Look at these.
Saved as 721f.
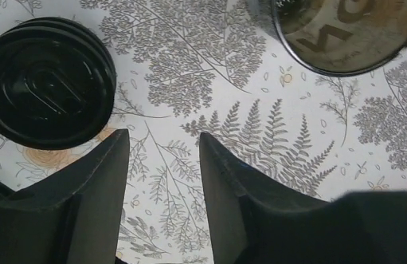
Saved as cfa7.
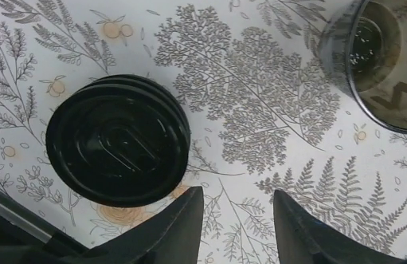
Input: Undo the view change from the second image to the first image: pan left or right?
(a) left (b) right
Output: a
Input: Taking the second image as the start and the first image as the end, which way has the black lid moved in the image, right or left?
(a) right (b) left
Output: b
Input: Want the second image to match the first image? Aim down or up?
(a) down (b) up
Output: a
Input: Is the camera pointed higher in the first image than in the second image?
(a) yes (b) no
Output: b
